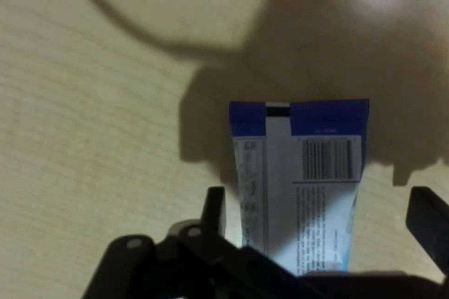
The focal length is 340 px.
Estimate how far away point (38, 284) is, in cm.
19.8
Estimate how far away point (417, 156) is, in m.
0.184
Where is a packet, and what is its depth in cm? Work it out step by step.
Position in the image: (299, 140)
Opposite edges: (239, 188), (358, 187)
Apparent size = √((358 − 239)² + (188 − 187)²) = 119 px
True size ≈ 6.1 cm
Distance = focal length × true size / apparent size = 340 × 6.1 / 119 = 17.4 cm
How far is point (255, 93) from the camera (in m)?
0.181
